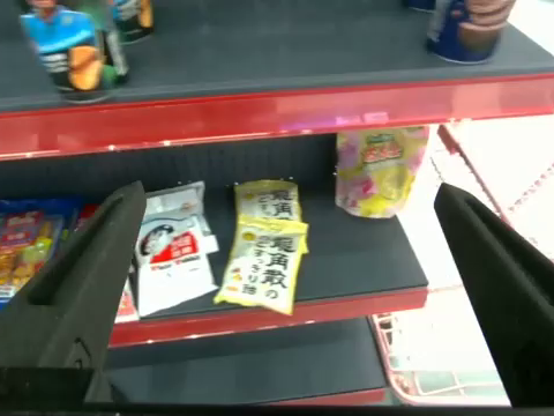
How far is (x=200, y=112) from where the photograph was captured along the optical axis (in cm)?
33.5

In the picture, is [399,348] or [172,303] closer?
[172,303]

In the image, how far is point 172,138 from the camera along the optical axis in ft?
1.12

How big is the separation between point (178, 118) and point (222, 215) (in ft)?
1.46

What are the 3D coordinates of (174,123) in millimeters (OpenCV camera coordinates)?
(-92, -75, 335)

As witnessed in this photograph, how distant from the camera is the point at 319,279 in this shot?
68.8cm

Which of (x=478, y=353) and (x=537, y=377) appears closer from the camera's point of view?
(x=537, y=377)

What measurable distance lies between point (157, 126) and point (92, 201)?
54.0cm

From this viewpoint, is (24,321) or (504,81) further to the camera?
(504,81)

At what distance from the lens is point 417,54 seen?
38.2 centimetres

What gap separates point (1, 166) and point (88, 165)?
16.1 cm

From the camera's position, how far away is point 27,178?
73.5 centimetres

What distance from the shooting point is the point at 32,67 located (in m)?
0.37

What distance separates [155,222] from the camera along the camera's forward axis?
697 mm

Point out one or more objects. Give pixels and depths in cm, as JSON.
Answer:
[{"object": "green can", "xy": [70, 46], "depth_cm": 28.5}]

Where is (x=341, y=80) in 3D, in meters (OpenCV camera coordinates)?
(0.057, -0.115, 0.346)

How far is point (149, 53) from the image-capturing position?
0.38 metres

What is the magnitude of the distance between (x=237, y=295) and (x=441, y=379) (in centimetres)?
67.0
